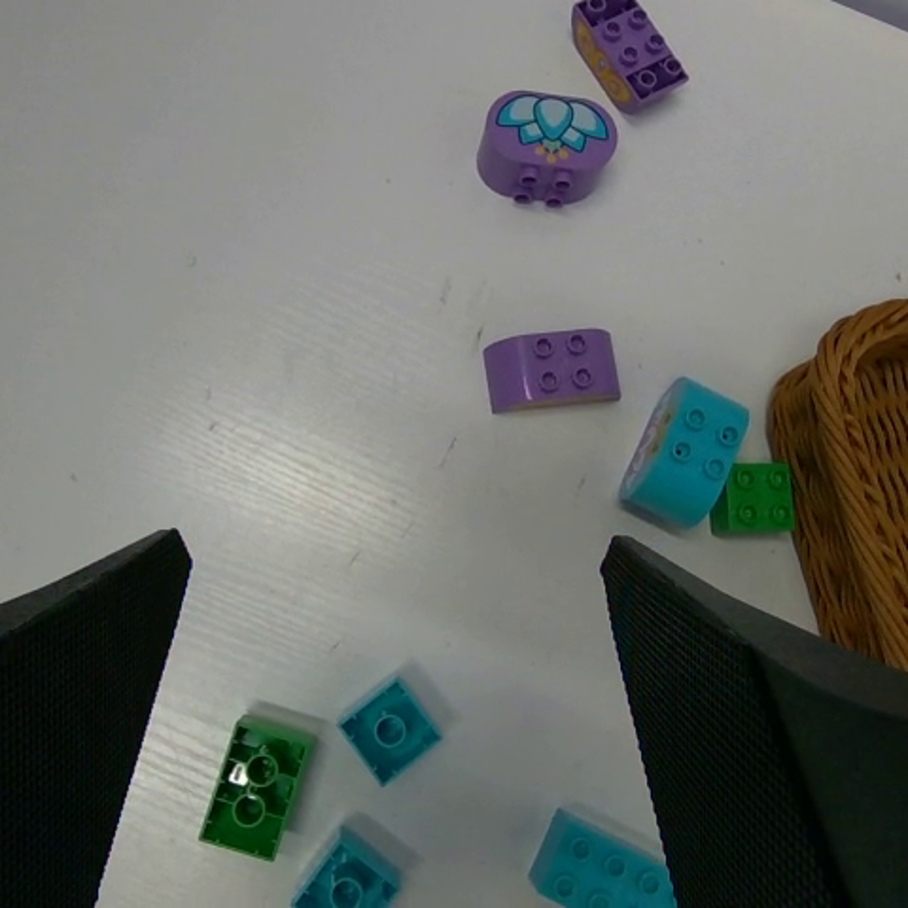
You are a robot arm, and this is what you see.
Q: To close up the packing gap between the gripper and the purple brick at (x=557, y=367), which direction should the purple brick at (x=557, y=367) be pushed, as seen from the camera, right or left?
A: Left
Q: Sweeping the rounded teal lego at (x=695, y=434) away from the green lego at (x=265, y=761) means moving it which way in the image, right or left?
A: Right
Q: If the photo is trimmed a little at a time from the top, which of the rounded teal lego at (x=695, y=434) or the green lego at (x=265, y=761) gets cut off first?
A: The rounded teal lego
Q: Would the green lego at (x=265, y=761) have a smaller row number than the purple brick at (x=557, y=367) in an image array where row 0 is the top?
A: No
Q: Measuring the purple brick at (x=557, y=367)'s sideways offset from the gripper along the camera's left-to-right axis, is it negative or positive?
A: Positive
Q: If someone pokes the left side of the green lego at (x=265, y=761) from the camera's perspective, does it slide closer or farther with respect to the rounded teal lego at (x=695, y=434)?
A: Closer
